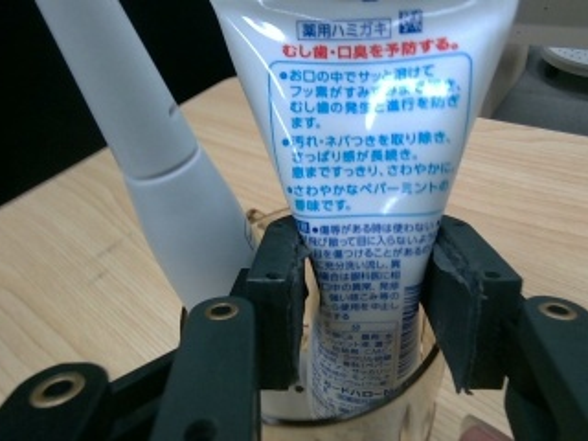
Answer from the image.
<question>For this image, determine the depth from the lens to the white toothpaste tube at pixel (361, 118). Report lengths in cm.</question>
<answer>Somewhere near 7.5 centimeters.</answer>
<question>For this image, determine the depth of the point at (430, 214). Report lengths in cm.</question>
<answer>Somewhere near 8.1 centimeters.</answer>
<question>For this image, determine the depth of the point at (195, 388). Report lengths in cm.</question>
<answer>Somewhere near 5.3 centimeters.</answer>
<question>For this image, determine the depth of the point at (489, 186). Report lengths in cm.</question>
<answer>Somewhere near 28.0 centimeters.</answer>
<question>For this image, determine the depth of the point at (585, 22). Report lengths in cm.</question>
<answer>Somewhere near 96.6 centimeters.</answer>
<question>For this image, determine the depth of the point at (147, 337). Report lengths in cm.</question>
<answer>Somewhere near 24.1 centimeters.</answer>
